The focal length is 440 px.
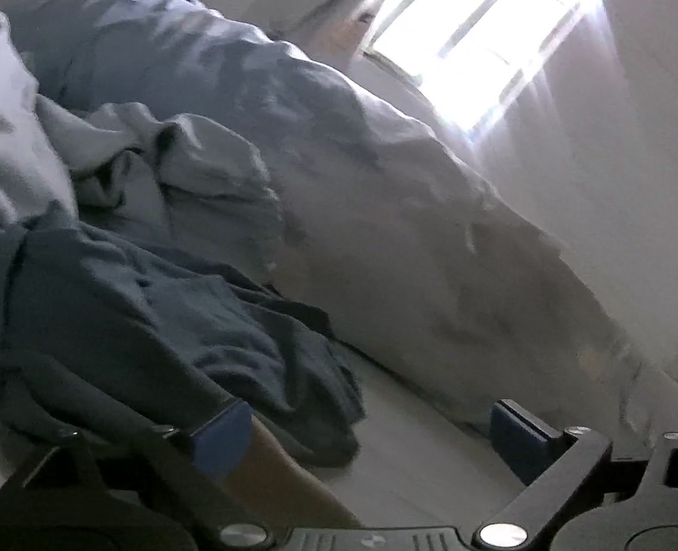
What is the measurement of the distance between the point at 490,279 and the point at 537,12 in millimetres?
1159

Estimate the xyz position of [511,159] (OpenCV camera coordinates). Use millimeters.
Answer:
(508, -353, 1221)

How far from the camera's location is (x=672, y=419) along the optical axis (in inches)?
29.87

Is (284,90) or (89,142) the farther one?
(284,90)

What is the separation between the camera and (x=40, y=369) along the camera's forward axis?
0.570 feet

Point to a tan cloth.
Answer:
[289, 482]

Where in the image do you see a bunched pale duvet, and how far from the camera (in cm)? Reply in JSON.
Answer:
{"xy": [389, 182], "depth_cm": 60.4}

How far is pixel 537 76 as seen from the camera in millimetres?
1173

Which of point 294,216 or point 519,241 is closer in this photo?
point 294,216

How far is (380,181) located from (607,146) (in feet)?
3.418

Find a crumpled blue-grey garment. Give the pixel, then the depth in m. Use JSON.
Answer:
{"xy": [123, 324], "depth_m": 0.210}

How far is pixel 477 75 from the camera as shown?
1.266 metres

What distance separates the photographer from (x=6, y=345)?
0.556ft

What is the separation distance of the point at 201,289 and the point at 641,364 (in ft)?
3.108

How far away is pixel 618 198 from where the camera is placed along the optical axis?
1.220 m

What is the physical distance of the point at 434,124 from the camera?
1.242 meters

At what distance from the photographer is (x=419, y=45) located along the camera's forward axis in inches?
49.22

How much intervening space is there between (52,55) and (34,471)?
0.674 metres

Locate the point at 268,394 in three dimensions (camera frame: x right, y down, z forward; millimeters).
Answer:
(-45, 75, 271)

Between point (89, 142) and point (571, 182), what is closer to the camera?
point (89, 142)
